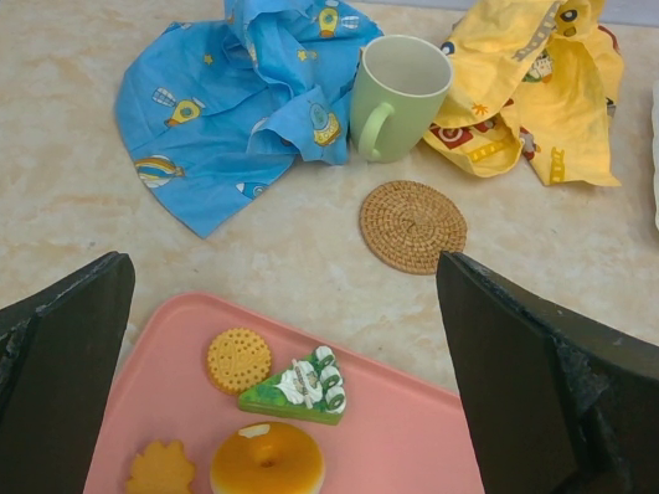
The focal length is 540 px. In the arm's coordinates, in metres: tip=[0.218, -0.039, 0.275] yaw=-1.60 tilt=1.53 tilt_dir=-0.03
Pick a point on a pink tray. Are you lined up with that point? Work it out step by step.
Pink tray: at (396, 449)
Going straight down, the gripper lands at: (245, 451)
Error right in the picture ≈ 0.107 m
Error up in the picture ≈ 0.011 m
Picture right, in the arm's axes = (cos(yaw), sin(yaw)) = (cos(-1.60), sin(-1.60)) = (-0.029, -1.000)
Picture up, in the arm's axes = (-sin(yaw), cos(yaw)) = (1.000, -0.029)
Move = error right × picture right + error up × picture up = 0.107 × (-0.029, -1.000) + 0.011 × (1.000, -0.029) = (0.008, -0.107) m
Target = tip + move = (0.218, -0.039) + (0.008, -0.107) = (0.226, -0.146) m
Length of the move = √(0.008² + (-0.107)²) = 0.107 m
Lined up (within 0.02 m)? 0.107 ≥ 0.02, so no
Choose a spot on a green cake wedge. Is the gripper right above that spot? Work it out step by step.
Green cake wedge: at (302, 394)
Going straight down, the gripper lands at: (245, 451)
Error right in the picture ≈ 0.036 m
Error up in the picture ≈ 0.036 m
Picture right, in the arm's axes = (cos(yaw), sin(yaw)) = (cos(-1.60), sin(-1.60)) = (-0.029, -1.000)
Picture up, in the arm's axes = (-sin(yaw), cos(yaw)) = (1.000, -0.029)
Move = error right × picture right + error up × picture up = 0.036 × (-0.029, -1.000) + 0.036 × (1.000, -0.029) = (0.035, -0.037) m
Target = tip + move = (0.218, -0.039) + (0.035, -0.037) = (0.253, -0.076) m
Length of the move = √(0.035² + (-0.037)²) = 0.051 m
Lined up (within 0.02 m)? 0.051 ≥ 0.02, so no
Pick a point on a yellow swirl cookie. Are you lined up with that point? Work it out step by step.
Yellow swirl cookie: at (240, 351)
Going straight down, the gripper lands at: (245, 451)
Error right in the picture ≈ -0.006 m
Error up in the picture ≈ 0.074 m
Picture right, in the arm's axes = (cos(yaw), sin(yaw)) = (cos(-1.60), sin(-1.60)) = (-0.029, -1.000)
Picture up, in the arm's axes = (-sin(yaw), cos(yaw)) = (1.000, -0.029)
Move = error right × picture right + error up × picture up = -0.006 × (-0.029, -1.000) + 0.074 × (1.000, -0.029) = (0.074, 0.004) m
Target = tip + move = (0.218, -0.039) + (0.074, 0.004) = (0.292, -0.035) m
Length of the move = √(0.074² + 0.004²) = 0.074 m
Lined up (within 0.02 m)? 0.074 ≥ 0.02, so no
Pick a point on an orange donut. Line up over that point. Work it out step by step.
Orange donut: at (268, 462)
Going straight down, the gripper lands at: (245, 451)
Error right in the picture ≈ 0.014 m
Error up in the picture ≈ -0.006 m
Picture right, in the arm's axes = (cos(yaw), sin(yaw)) = (cos(-1.60), sin(-1.60)) = (-0.029, -1.000)
Picture up, in the arm's axes = (-sin(yaw), cos(yaw)) = (1.000, -0.029)
Move = error right × picture right + error up × picture up = 0.014 × (-0.029, -1.000) + (-0.006) × (1.000, -0.029) = (-0.006, -0.014) m
Target = tip + move = (0.218, -0.039) + (-0.006, -0.014) = (0.212, -0.053) m
Length of the move = √((-0.006)² + (-0.014)²) = 0.015 m
Lined up already (within 0.02 m)? 0.015 < 0.02, so yes
